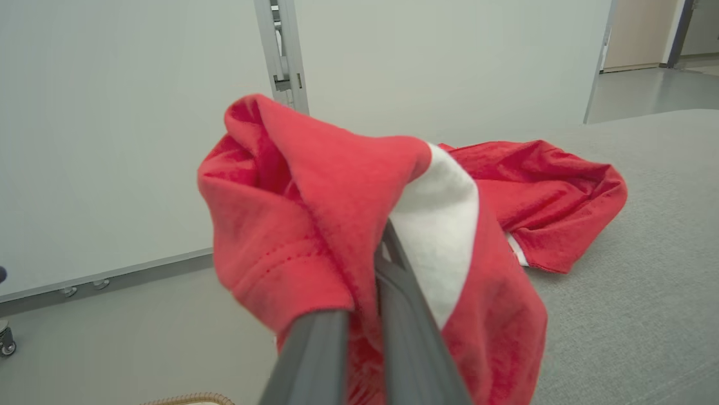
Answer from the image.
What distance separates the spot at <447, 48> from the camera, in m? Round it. 0.82 m
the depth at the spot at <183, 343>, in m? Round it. 0.69 m
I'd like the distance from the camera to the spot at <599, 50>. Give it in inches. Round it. 37 in
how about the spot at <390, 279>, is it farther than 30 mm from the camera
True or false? true
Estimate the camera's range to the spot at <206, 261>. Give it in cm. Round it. 92 cm
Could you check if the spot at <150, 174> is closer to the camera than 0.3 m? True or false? false
